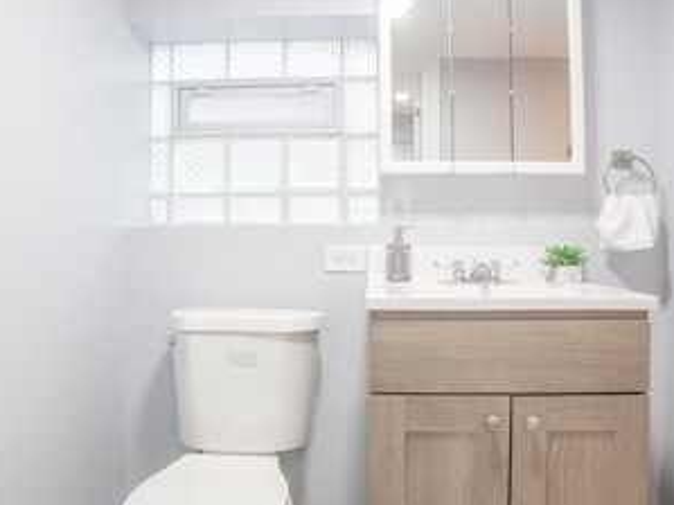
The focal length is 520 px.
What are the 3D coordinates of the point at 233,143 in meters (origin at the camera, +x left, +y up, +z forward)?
(0.37, 0.38, 1.90)

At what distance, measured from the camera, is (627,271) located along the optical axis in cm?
170

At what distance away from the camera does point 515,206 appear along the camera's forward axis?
1724mm

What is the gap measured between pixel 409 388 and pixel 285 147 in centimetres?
105

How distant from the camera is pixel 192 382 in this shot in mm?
1486

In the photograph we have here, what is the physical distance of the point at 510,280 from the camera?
1683 millimetres

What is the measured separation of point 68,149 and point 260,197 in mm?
646

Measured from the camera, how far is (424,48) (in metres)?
1.72

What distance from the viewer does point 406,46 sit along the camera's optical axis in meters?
1.72

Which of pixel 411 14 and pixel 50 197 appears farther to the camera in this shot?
pixel 411 14

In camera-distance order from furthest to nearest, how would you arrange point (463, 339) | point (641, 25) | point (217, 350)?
point (641, 25)
point (217, 350)
point (463, 339)

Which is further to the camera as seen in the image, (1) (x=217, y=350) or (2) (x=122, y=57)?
(2) (x=122, y=57)

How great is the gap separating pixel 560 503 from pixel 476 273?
2.26 ft

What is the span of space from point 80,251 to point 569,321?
4.35 ft

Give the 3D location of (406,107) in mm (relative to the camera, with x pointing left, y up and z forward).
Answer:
(-231, 463, 1708)

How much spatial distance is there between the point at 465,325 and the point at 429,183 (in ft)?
2.24

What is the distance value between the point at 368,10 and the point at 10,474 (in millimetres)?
1660

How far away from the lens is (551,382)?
117cm

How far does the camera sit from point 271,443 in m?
1.47

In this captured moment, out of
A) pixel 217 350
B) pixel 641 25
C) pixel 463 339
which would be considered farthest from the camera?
pixel 641 25

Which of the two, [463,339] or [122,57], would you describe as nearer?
[463,339]

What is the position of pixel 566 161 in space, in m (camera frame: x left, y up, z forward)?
(-0.74, 0.29, 1.67)

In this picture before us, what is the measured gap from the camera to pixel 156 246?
1.75 m
